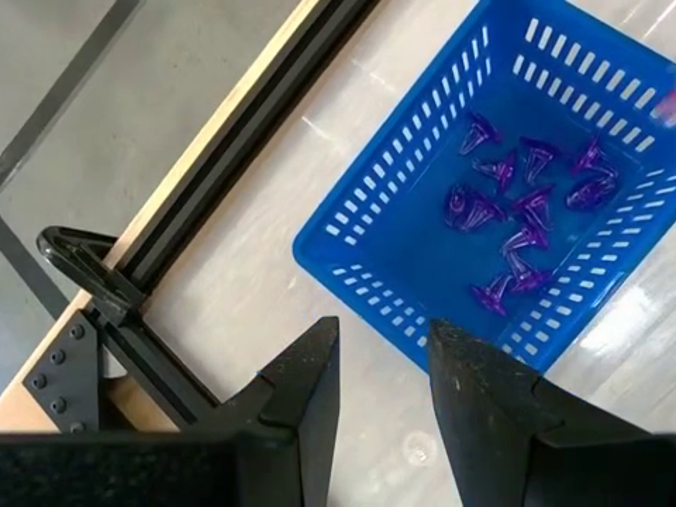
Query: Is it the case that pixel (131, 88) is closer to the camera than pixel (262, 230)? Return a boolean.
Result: False
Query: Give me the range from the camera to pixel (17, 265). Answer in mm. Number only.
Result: 1397
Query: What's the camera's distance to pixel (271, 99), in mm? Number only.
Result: 263
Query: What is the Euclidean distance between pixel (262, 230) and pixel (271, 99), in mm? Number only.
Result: 75
